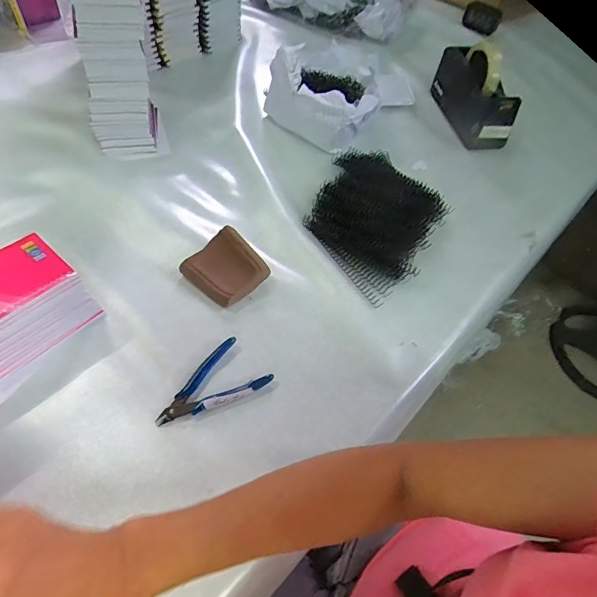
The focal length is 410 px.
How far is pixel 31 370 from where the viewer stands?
0.443m

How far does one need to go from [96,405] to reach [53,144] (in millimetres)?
462

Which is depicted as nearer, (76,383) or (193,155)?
(76,383)

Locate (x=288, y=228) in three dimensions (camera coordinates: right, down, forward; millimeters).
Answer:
(-15, -105, 611)

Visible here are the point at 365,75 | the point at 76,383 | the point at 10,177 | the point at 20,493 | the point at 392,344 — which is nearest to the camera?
the point at 20,493

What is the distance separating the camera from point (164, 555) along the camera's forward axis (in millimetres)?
260

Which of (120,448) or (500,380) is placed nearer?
(120,448)

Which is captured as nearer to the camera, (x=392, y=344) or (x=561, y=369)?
(x=392, y=344)

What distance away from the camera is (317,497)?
0.300 metres

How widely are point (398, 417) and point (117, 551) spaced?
0.297 m

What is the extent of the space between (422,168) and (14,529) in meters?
0.723

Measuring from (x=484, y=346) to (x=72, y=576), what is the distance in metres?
1.430

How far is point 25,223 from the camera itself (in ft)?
1.823

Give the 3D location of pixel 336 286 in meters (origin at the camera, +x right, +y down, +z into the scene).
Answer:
(0.050, -0.016, 0.536)

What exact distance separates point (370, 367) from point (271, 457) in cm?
15.3

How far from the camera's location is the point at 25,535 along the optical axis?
0.225m

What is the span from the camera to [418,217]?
578mm

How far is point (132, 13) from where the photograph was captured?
0.530m

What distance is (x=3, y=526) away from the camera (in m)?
0.224

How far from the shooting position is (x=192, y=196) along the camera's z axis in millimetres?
616

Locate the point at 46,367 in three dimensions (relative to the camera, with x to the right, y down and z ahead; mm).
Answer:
(-276, 76, 446)

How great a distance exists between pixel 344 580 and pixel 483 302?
1.296 feet

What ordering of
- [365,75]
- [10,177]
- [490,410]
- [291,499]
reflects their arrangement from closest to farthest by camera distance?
[291,499], [10,177], [365,75], [490,410]
